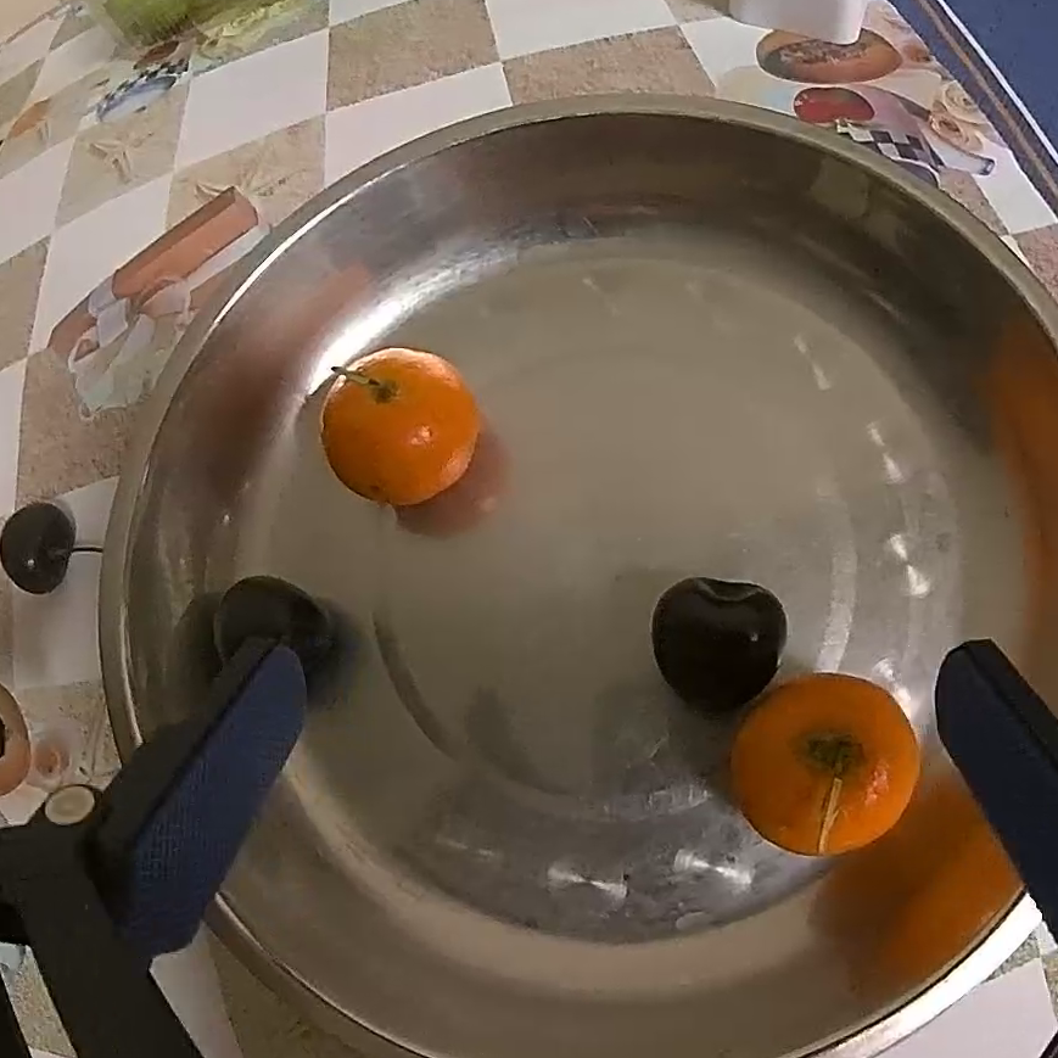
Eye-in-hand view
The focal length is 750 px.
Would you say the dark round fruit near column 716, row 630 is wider than 60 mm?
no
Hey, in this wrist-cam shot, is the round silver tray near column 737, row 350 down or up from the round orange fruit near column 824, row 762?
up
Which way does the round silver tray near column 737, row 350 have to go in the picture to reach the dark round fruit near column 716, row 630? Up or down?
down
